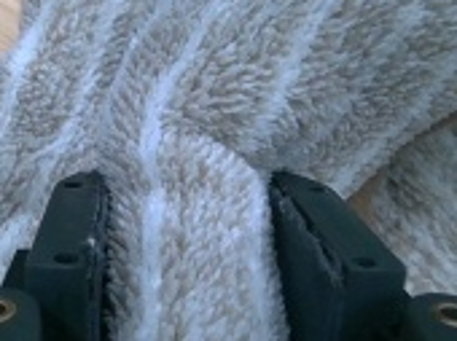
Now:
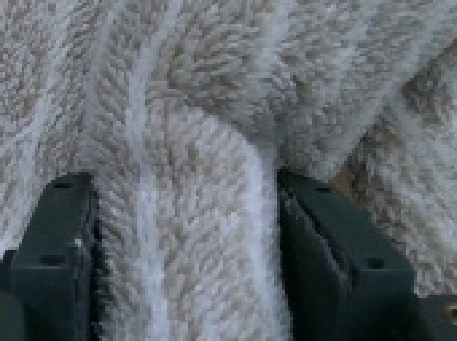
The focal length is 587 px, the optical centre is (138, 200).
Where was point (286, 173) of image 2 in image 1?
moved
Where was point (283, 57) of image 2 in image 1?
moved
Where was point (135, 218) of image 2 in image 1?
moved
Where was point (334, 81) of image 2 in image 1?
moved
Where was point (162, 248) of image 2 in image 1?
moved
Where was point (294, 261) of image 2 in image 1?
on the gripper
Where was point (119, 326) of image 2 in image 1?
moved
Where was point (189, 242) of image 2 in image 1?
moved
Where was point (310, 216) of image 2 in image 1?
on the gripper
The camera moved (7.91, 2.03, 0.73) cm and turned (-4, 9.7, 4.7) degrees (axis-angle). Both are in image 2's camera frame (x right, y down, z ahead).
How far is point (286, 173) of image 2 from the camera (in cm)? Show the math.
In image 1: it moved, so can't triangulate
Depth ≈ 9.7 cm
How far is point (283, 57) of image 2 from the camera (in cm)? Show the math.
In image 1: it moved, so can't triangulate
Depth ≈ 8.7 cm
